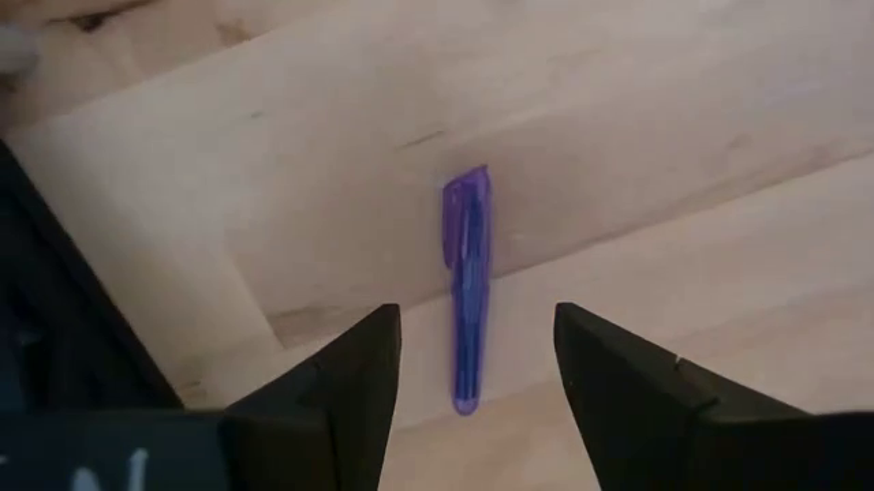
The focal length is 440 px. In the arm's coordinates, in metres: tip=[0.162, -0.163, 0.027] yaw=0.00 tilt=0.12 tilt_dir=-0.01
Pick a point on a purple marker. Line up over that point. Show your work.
Purple marker: at (466, 191)
Going straight down, the gripper lands at: (459, 273)
Offset right in the image ≈ 0.002 m
Offset up in the image ≈ 0.026 m
Image right, in the arm's axes = (cos(yaw), sin(yaw)) = (cos(0.00), sin(0.00)) = (1.000, 0.000)
Image up, in the arm's axes = (-sin(yaw), cos(yaw)) = (0.000, 1.000)
Move = offset right · image right + offset up · image up = 0.002 · (1.000, 0.000) + 0.026 · (0.000, 1.000) = (0.002, 0.026) m
Goal = tip + move = (0.162, -0.163) + (0.002, 0.026) = (0.164, -0.137) m
Distance to move = √(0.002² + 0.026²) = 0.026 m
Lined up before moving (within 0.02 m)? 0.026 ≥ 0.02, so no
